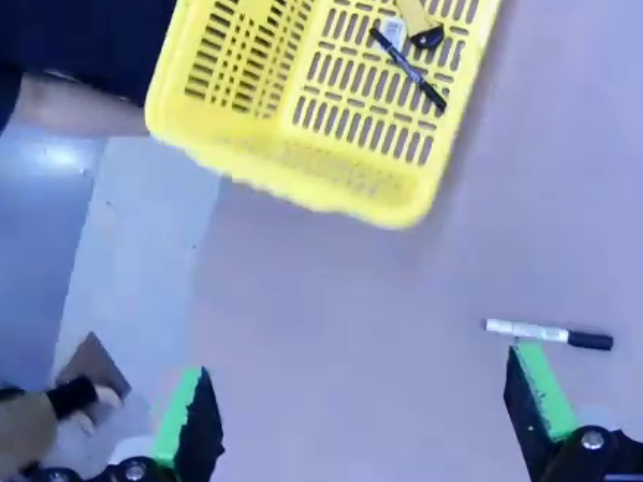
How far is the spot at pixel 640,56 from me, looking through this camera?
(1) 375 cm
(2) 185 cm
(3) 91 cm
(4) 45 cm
4
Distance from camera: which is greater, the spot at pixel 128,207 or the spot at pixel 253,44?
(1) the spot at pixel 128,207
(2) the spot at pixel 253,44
1
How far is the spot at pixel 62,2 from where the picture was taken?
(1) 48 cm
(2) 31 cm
1
